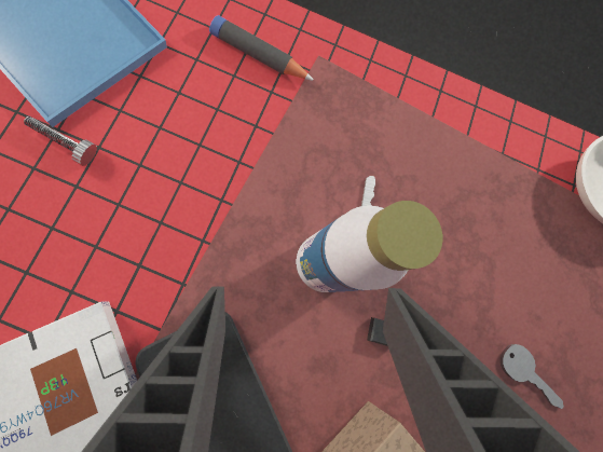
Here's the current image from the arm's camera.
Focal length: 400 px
[request] how much to move the arm left or right and up or down so it lines up with the key at [525, 370]
(Unit: millimetres)
[reply] right 187 mm, then down 170 mm
[request] At what distance from the camera does the box at [31, 389] appear? (Unit: millimetres)
[reply] roughly 250 mm
[request] Distance from the jaw tips to the tray at [56, 28] along the approach axis? (Unit: millimetres)
[reply] roughly 272 mm
[request] How far apart are the fingertips and the block at [377, 331]? (Unit: millimetres)
[reply] roughly 216 mm
[request] Determine the vertical component, in the gripper camera image, of the phone at [235, 399]'s offset from the gripper's pointing line. (Unit: millimetres)
[reply] down 163 mm
[request] Robot, how far forward along the approach axis is the key at [525, 370] from your fingertips? (Unit: millimetres)
[reply] roughly 153 mm
